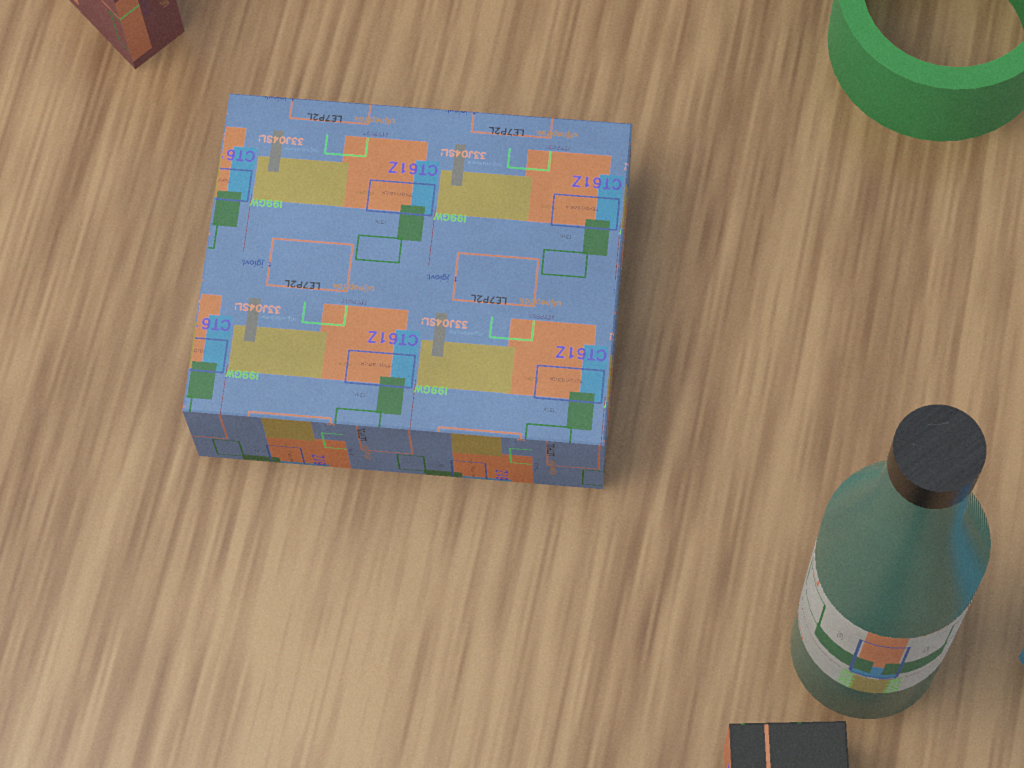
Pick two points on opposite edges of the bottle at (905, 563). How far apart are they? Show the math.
True size ≈ 5.8 cm
Edge pixels: (818, 534), (977, 587)
Size in the image = √((977 − 818)² + (587 − 534)²) = 168 px
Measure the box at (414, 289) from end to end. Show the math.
True size ≈ 16.8 cm
Edge pixels: (203, 272), (618, 306)
Size in the image = √((618 − 203)² + (306 − 272)²) = 416 px
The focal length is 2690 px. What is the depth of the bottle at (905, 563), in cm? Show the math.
Distance = focal length × true size ÷ size in the image = 2690 × 5.8 ÷ 168 = 92.9 cm
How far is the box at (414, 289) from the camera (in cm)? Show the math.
Distance = focal length × true size ÷ size in the image = 2690 × 16.8 ÷ 416 = 108.6 cm
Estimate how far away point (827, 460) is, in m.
1.105
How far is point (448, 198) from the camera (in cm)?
109.3
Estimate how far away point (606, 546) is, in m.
1.094
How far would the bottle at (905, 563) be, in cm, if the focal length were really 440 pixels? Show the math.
Distance = focal length × true size ÷ size in the image = 440 × 5.8 ÷ 168 = 15.2 cm
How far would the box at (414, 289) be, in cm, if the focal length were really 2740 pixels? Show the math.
Distance = focal length × true size ÷ size in the image = 2740 × 16.8 ÷ 416 = 110.7 cm
